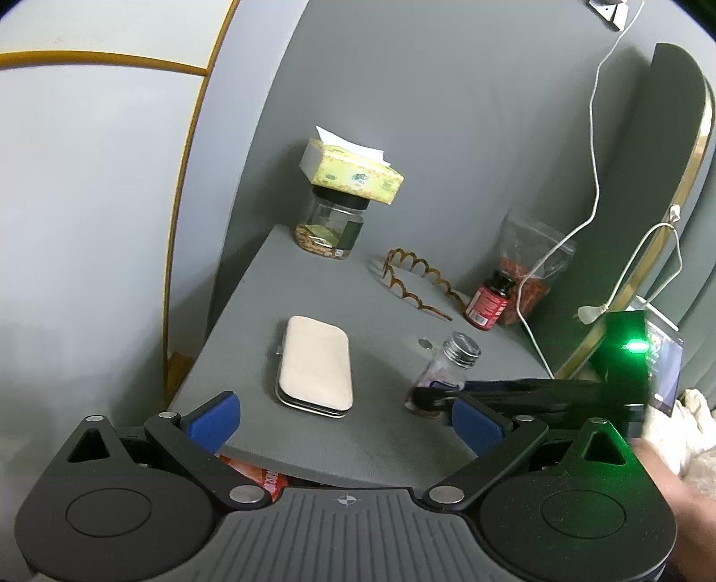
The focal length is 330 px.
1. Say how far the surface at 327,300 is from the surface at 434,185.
30.2 centimeters
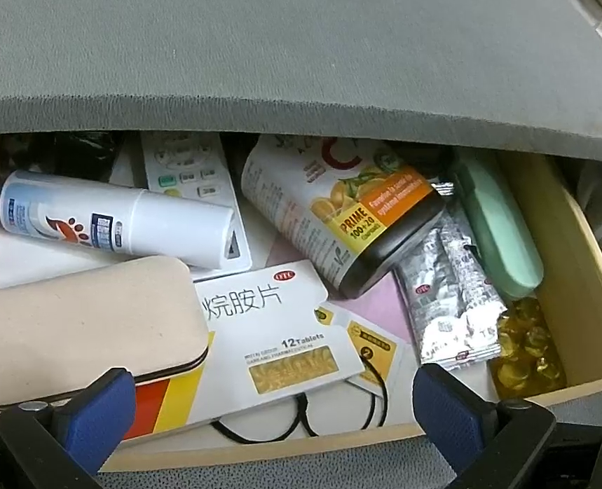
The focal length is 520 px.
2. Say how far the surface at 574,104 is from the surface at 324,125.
14.5 centimeters
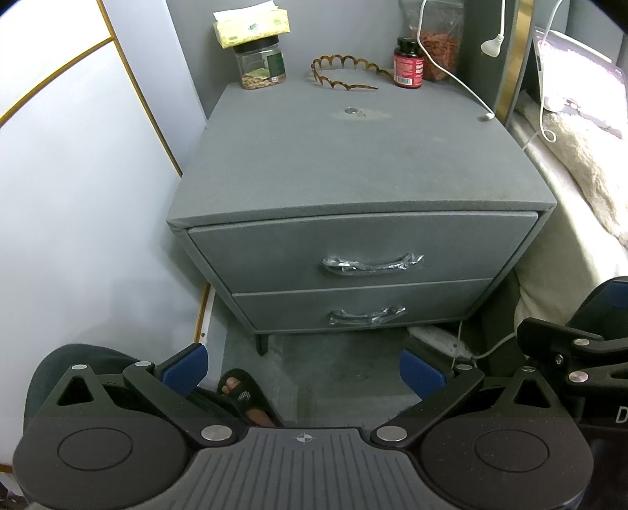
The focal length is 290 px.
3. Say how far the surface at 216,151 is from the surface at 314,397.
57.7 centimeters
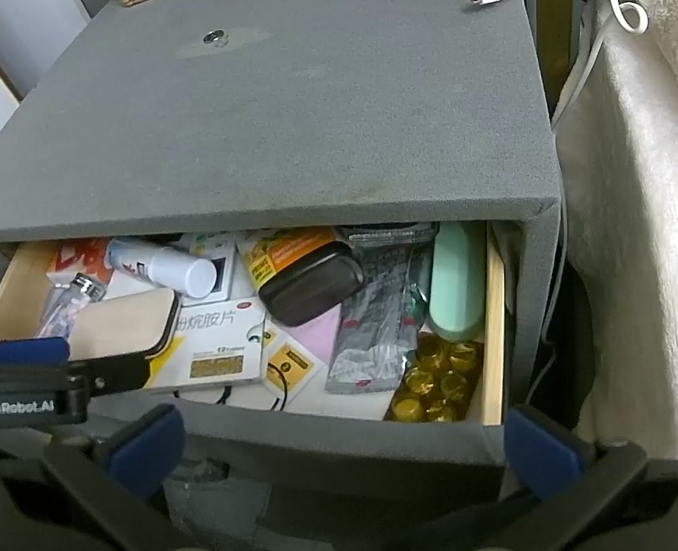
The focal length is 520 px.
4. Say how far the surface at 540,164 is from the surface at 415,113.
8.0 centimeters
